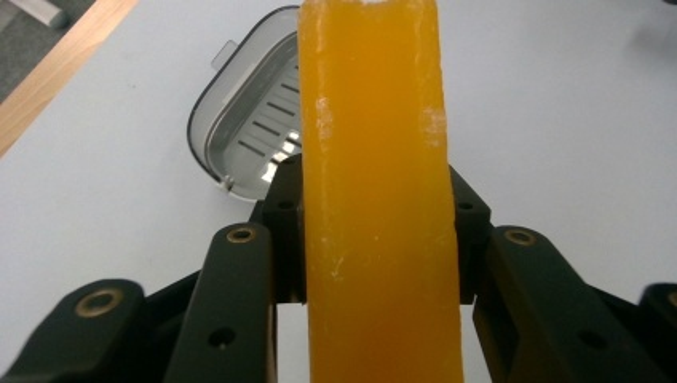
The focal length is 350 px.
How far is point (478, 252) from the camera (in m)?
0.082
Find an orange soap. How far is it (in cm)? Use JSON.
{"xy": [376, 192], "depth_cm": 7.6}
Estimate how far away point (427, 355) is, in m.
0.073
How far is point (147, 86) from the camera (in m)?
0.281
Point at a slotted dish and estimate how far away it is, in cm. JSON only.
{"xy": [248, 134], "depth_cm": 22.8}
